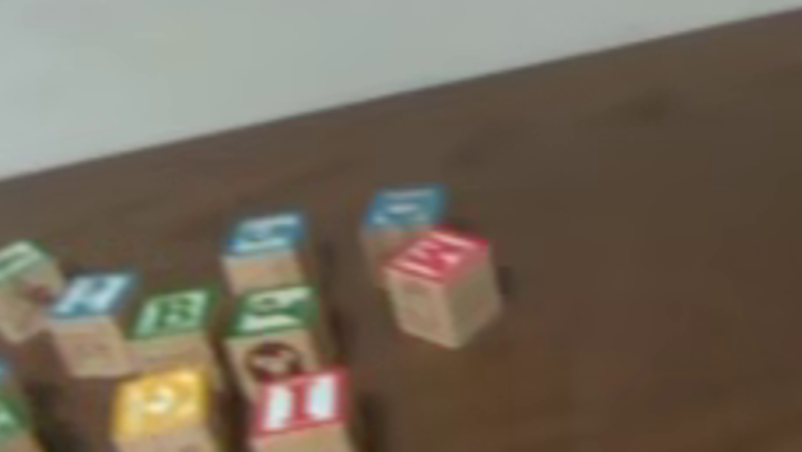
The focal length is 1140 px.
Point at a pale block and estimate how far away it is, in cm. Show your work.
Pixel: (162, 404)
Edge pixels: (118, 446), (220, 421)
Size in the image = sqrt((220 - 118)**2 + (446 - 421)**2) = 105 px
Real size ~ 3.4 cm
Distance = focal length * real size / size in the image = 1140 * 3.4 / 105 = 36.9 cm
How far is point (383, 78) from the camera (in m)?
0.626
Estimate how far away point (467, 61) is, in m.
0.624
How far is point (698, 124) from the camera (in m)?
0.535
